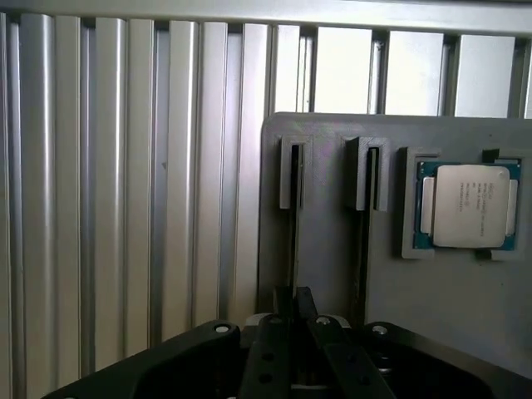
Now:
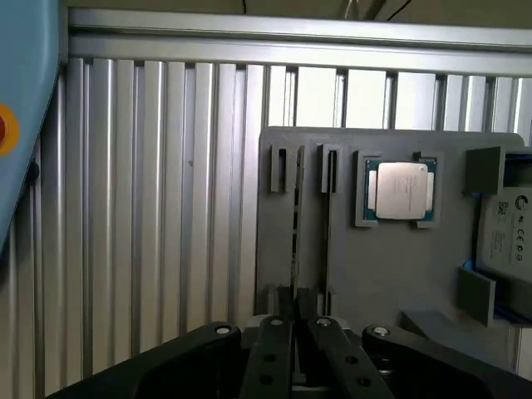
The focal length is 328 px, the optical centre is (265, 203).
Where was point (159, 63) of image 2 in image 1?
[117, 21]
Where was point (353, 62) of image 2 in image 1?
[398, 21]
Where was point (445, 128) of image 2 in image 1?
[526, 115]
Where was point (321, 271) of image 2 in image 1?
[349, 319]
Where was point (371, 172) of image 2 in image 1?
[427, 179]
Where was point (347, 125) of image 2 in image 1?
[388, 111]
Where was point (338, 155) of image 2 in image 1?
[381, 153]
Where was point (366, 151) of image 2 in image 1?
[418, 149]
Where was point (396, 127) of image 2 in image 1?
[457, 114]
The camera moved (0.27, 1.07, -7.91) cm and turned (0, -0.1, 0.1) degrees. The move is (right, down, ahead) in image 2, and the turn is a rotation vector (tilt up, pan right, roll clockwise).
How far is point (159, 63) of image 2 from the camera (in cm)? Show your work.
Match in image 1: (117, 21)
Lens distortion: small
With the camera's turn undone = (117, 21) rotated by (0, 0.1, -0.1) degrees = (117, 21)
Parallax in x = 117 - 159 = -42 px
Pixels from centre = 117 - 265 = -148 px
Depth = (focal length × move right - pixels from centre × move ahead) / parallax = (328 × 0.27 - (-148) × (-7.91)) / (-42) = (88.56 - 1170.68) / (-42) = -1082.12 / (-42) = 25.8 cm
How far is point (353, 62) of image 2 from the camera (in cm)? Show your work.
Match in image 1: (398, 21)
Lens distortion: small
With the camera's turn undone = (398, 21) rotated by (0, 0.1, -0.1) degrees = (398, 21)
Parallax in x = 398 - 353 = 45 px
Pixels from centre = 398 - 265 = 133 px
Depth = (focal length × move right - pixels from centre × move ahead) / parallax = (328 × 0.27 - 133 × (-7.91)) / 45 = (88.56 - (-1052.03)) / 45 = 1140.59 / 45 = 25.3 cm
